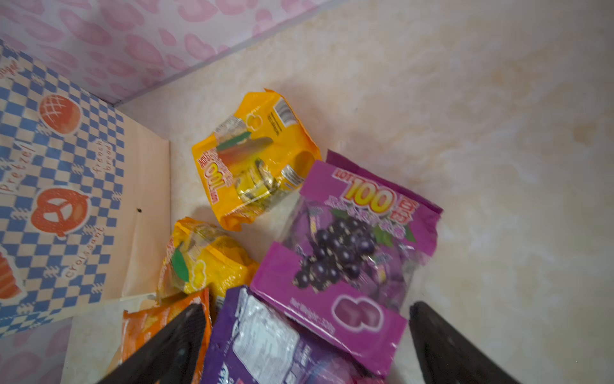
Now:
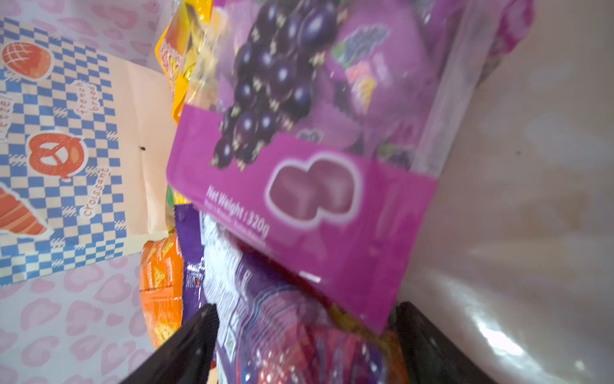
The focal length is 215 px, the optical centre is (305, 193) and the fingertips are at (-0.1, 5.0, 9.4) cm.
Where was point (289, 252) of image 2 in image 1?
[346, 341]
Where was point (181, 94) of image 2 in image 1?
[229, 201]
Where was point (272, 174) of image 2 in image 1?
[336, 300]
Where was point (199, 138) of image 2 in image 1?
[282, 264]
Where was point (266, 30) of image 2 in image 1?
[338, 231]
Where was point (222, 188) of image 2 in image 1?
[302, 301]
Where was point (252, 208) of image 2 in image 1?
[323, 316]
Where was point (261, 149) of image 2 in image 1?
[329, 285]
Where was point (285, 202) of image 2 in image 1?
[343, 316]
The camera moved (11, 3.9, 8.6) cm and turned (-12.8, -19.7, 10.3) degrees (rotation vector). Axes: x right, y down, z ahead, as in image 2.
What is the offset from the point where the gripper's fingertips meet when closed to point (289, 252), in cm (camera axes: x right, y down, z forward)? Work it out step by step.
Same point in image 1: (346, 341)
Lens distortion: small
Without the rotation = (346, 341) rotated by (12.8, 19.7, -10.3) degrees = (445, 278)
Parallax in x = 445 - 289 = 156 px
Pixels from centre = 445 - 305 = 140 px
Depth = (focal length * move right - pixels from centre * move ahead) / parallax = (215 * 11 - 140 * 8.6) / 156 = (2365 - 1204) / 156 = 1161 / 156 = 7.4 cm
Right of the camera ~ -0.5 cm
Down from the camera ~ 1.9 cm
Offset = (right, down, depth) - fingertips = (-0.5, 1.9, 7.4) - (-0.1, 5.0, 9.4) = (-0.4, -3.1, -2.0) cm
Between the fingers? no
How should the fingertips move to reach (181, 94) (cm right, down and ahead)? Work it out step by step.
Same point in image 1: (229, 201)
Lens distortion: small
Without the rotation = (229, 201) rotated by (12.8, 19.7, -10.3) degrees = (304, 160)
Parallax in x = 304 - 181 = 123 px
Pixels from centre = 304 - 305 = -1 px
Depth = (focal length * move right - pixels from centre * move ahead) / parallax = (215 * 11 - (-1) * 8.6) / 123 = (2365 - (-8.6)) / 123 = 2373.6 / 123 = 19.3 cm
Right of the camera ~ -11.1 cm
Down from the camera ~ -8.3 cm
Offset = (right, down, depth) - fingertips = (-11.1, -8.3, 19.3) - (-0.1, 5.0, 9.4) = (-11.0, -13.3, 9.9) cm
Between the fingers? no
